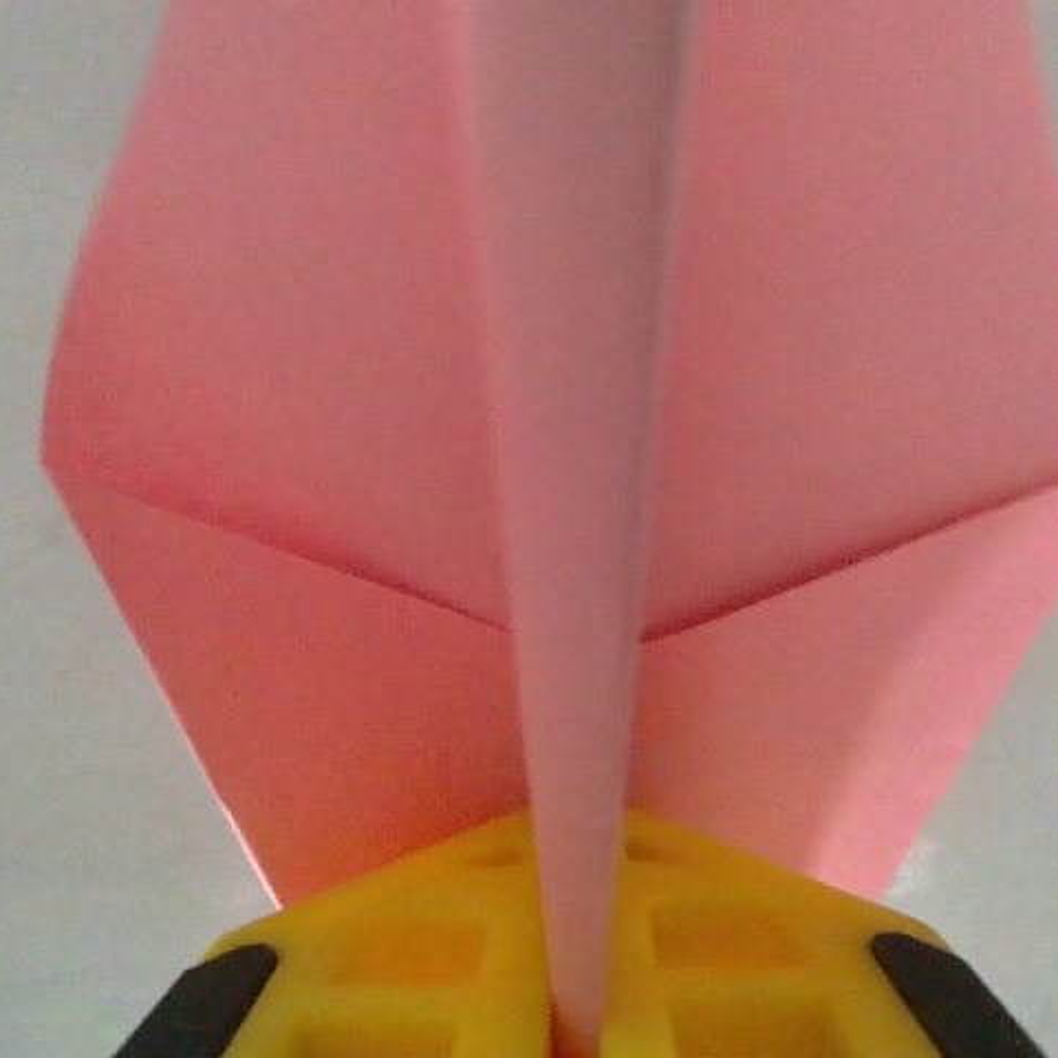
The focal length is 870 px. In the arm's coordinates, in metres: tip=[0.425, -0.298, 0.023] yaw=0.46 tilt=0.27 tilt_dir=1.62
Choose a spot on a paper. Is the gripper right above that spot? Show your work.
Paper: at (389, 296)
Where the gripper would land: (572, 847)
Error right in the image ≈ -0.017 m
Error up in the image ≈ 0.059 m
Image right, in the arm's axes = (cos(yaw), sin(yaw)) = (cos(0.46), sin(0.46)) = (0.896, 0.444)
Image up, in the arm's axes = (-sin(yaw), cos(yaw)) = (-0.444, 0.896)
Move = error right × image right + error up × image up = -0.017 × (0.896, 0.444) + 0.059 × (-0.444, 0.896) = (-0.041, 0.045) m
New position = tip + move = (0.425, -0.298) + (-0.041, 0.045) = (0.384, -0.253) m
Length of the move = √((-0.041)² + 0.045²) = 0.061 m
Lined up (within 0.02 m)? 0.061 ≥ 0.02, so no
